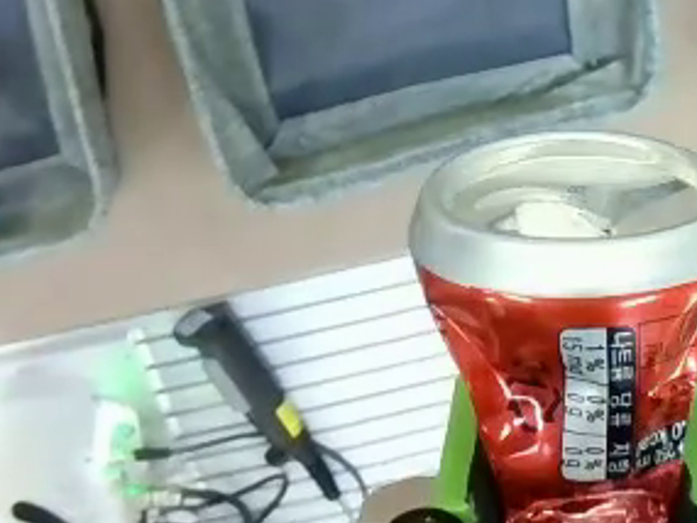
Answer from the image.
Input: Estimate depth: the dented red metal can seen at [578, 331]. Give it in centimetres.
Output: 11.3
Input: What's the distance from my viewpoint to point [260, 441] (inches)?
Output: 35.3
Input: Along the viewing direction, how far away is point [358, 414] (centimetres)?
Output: 91.4
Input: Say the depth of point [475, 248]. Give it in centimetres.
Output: 11.5
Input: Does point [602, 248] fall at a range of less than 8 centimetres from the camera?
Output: no
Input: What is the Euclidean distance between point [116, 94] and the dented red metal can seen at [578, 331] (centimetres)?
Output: 52.6
